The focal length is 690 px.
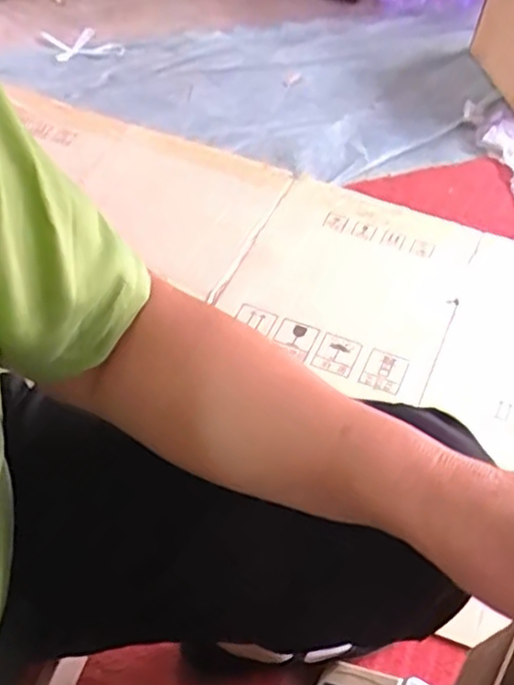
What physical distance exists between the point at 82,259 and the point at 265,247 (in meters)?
0.855

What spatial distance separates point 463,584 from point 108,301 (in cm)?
20.3

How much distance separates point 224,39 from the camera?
4.981 ft

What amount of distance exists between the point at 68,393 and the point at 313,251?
0.789 meters

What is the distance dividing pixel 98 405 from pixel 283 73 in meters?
1.221

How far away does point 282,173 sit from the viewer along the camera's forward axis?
3.838 feet

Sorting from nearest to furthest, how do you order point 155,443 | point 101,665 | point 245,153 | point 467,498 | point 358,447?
point 467,498
point 358,447
point 155,443
point 101,665
point 245,153

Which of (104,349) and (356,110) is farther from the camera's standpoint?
(356,110)

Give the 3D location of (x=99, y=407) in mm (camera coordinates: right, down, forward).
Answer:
(-83, 37, 364)

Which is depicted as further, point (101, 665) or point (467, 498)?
point (101, 665)

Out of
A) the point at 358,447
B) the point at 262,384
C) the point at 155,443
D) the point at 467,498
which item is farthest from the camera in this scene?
the point at 155,443

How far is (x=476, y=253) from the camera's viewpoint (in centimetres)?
105.3

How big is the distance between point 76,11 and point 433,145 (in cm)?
82.8

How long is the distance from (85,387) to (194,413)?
64mm

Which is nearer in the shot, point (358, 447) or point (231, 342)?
point (358, 447)

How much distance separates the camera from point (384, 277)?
3.544 ft

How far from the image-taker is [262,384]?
0.323 meters

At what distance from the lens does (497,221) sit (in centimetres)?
113.1

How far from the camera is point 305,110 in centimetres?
138.3

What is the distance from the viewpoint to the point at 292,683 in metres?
0.654

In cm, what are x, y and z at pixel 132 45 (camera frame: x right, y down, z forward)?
(-24.6, -57.0, 150.3)

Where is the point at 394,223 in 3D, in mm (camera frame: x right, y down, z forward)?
(215, -175, 1124)

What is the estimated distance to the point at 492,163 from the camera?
1.235 m
